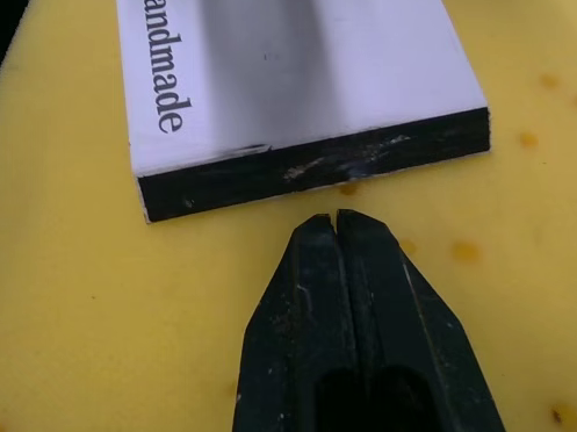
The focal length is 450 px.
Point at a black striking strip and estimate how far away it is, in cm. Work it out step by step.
Position in the image: (267, 174)
Edge pixels: (143, 199), (489, 128)
Span in the image = sqrt((489 - 143)^2 + (199 - 128)^2) = 353 px
Actual span ≈ 8.5 cm
Depth = focal length * actual span / span in the image = 450 * 8.5 / 353 = 10.8 cm
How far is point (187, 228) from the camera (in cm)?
10.5
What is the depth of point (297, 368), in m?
0.06
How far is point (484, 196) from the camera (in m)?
0.11
